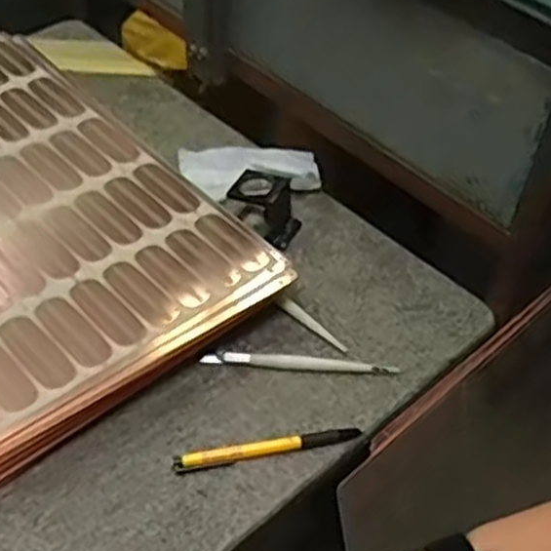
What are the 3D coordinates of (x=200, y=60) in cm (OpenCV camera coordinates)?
(-7.1, -20.3, 77.5)

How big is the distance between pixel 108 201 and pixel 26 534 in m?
0.28

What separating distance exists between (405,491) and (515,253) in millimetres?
398

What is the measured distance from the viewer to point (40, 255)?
2.003ft

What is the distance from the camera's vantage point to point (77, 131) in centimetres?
71.7

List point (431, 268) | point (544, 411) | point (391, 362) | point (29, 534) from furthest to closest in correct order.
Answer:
point (544, 411)
point (431, 268)
point (391, 362)
point (29, 534)

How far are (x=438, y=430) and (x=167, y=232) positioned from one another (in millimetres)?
430

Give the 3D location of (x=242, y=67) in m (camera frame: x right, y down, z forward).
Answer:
(-0.030, -0.190, 0.751)

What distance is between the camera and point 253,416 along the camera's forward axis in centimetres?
55.5

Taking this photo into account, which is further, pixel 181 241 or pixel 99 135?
pixel 99 135

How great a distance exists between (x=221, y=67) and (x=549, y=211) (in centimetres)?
34.7

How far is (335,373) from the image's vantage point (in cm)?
58.0

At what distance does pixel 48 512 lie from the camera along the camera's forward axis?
1.638 ft

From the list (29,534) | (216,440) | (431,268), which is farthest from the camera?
(431,268)

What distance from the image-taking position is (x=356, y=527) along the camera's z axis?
0.90 m

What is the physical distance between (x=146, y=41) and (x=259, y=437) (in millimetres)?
835

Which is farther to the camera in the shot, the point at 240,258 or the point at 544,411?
the point at 544,411

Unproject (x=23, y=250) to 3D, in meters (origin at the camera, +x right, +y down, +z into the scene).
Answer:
(-0.195, -0.018, 0.614)

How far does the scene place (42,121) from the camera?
0.73m

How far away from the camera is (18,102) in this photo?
747 mm

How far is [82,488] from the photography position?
0.51m

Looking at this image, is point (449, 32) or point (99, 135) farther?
point (99, 135)

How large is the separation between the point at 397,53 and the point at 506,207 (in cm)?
14.2
